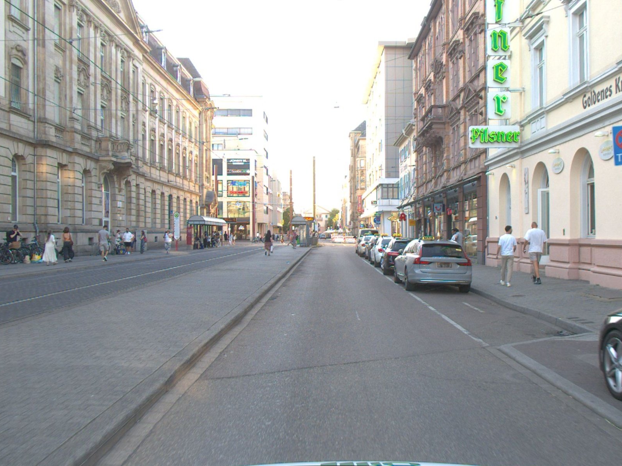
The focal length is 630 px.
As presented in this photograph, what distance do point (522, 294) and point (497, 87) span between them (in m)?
9.90

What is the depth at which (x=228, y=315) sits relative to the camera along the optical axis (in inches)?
429

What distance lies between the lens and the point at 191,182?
253ft

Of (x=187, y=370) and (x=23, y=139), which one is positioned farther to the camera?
(x=23, y=139)

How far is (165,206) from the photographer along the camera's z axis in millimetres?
65520

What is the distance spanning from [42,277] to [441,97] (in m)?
27.1

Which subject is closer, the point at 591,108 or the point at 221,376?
the point at 221,376

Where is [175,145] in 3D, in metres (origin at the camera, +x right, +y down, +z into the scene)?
(-14.97, -9.22, 70.05)

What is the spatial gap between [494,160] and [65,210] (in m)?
26.5

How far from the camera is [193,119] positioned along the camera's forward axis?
260ft

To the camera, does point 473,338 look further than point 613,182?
No

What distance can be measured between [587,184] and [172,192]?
180 ft

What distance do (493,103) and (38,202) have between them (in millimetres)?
26189

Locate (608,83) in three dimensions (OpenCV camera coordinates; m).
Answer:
(7.86, -3.77, 16.26)

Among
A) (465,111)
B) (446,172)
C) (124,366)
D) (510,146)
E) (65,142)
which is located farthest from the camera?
(65,142)

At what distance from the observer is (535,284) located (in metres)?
18.0

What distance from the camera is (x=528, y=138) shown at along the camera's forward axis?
22961 mm

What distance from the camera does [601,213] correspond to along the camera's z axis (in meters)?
16.8

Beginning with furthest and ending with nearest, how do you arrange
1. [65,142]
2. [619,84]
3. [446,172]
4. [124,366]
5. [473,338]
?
[65,142]
[446,172]
[619,84]
[473,338]
[124,366]

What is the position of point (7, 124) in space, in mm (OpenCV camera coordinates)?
(-15923, -5460, 33712)

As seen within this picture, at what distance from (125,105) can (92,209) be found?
11.5 meters

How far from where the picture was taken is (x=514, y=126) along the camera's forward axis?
76.7ft

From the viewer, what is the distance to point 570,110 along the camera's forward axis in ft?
62.2
